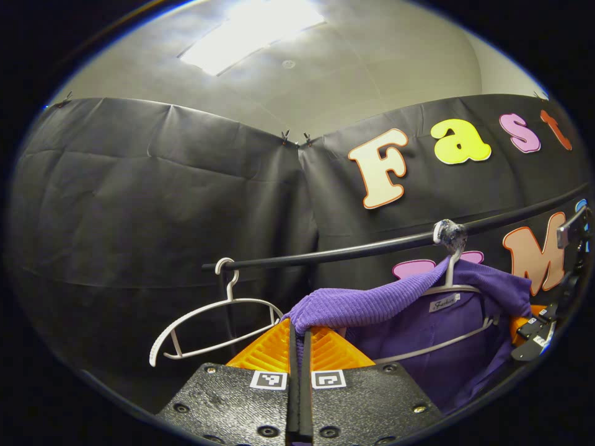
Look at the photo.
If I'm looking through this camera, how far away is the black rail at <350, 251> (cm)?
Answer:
23.6 cm
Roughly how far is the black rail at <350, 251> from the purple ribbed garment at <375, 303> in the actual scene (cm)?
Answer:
11.8 cm
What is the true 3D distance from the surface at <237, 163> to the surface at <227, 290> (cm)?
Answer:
48.8 cm
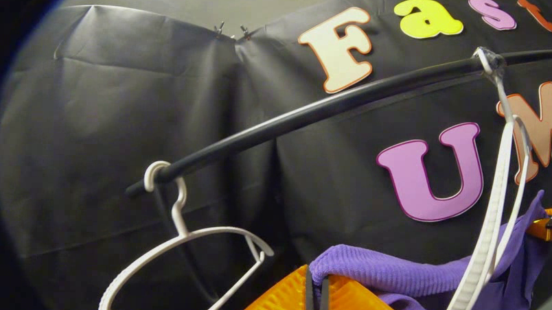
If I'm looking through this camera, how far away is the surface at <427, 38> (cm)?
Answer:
45.7 cm
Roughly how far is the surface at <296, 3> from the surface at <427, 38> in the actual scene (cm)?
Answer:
54.6 cm
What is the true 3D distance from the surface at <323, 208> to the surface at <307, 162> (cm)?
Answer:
16.7 cm
